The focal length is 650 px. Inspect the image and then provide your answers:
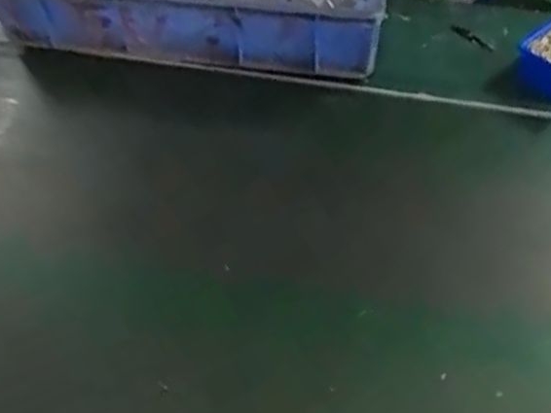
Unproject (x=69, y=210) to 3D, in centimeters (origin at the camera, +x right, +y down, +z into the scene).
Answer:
(-33.2, 1.0, 110.4)

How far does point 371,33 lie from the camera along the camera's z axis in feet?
3.105

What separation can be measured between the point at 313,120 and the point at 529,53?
1.145ft

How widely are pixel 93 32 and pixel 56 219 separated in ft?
0.999

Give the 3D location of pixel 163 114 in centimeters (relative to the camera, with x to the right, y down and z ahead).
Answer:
(-17.9, -14.9, 110.3)

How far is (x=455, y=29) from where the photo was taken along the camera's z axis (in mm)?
1117

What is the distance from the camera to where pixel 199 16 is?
3.282ft

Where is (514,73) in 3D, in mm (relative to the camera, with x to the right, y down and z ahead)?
(364, -200, 964)

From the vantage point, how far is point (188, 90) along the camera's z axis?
1.094 meters

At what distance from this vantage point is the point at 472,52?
43.15 inches

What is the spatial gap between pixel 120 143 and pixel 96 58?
13.4cm

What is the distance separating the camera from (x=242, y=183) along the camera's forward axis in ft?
3.748

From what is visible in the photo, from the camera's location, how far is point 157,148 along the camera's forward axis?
111.6cm

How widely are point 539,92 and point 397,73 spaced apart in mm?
239

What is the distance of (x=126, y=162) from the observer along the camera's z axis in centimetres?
112.5

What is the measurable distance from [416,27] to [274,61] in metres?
0.284

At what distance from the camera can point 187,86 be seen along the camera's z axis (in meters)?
1.094
